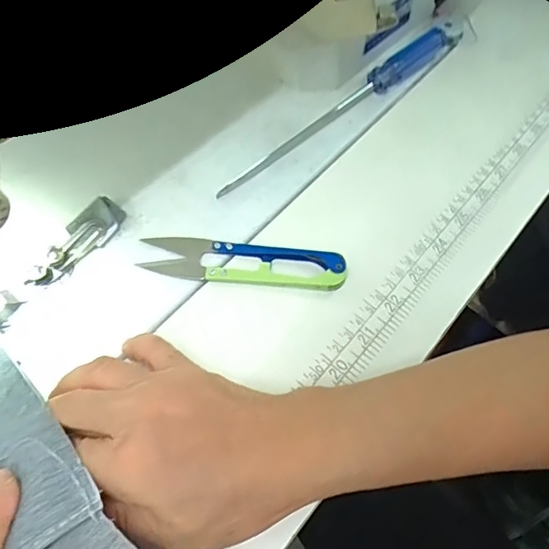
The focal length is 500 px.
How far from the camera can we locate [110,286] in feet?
0.952

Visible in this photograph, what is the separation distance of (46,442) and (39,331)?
0.279 feet

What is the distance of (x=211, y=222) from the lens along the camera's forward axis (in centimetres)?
30.4

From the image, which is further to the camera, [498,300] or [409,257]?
[498,300]

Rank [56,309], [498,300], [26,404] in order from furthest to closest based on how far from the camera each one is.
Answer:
[498,300]
[56,309]
[26,404]

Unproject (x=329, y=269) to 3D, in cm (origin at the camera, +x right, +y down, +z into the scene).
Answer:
(3.1, -0.3, 28.4)

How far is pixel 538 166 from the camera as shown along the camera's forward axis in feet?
1.079

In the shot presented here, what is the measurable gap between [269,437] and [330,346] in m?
0.082

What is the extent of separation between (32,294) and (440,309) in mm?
231

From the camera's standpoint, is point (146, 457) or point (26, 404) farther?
point (26, 404)

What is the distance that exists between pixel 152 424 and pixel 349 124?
0.820 ft

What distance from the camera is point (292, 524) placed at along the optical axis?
0.738 ft

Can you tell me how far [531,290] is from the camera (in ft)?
1.451

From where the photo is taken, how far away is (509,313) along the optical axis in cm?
47.9

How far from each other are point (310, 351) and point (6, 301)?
172 millimetres

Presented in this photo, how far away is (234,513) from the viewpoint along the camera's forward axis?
0.190 meters

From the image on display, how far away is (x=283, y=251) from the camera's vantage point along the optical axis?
0.294 meters

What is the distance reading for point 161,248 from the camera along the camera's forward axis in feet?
0.978

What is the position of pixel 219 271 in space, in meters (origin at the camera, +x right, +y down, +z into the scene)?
(-0.032, -0.002, 0.286)

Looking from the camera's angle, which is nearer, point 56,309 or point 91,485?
point 91,485

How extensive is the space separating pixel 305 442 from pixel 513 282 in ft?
1.110

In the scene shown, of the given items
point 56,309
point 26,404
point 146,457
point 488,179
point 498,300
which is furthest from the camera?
point 498,300

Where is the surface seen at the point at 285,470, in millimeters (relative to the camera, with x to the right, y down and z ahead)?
(4, 76, 193)
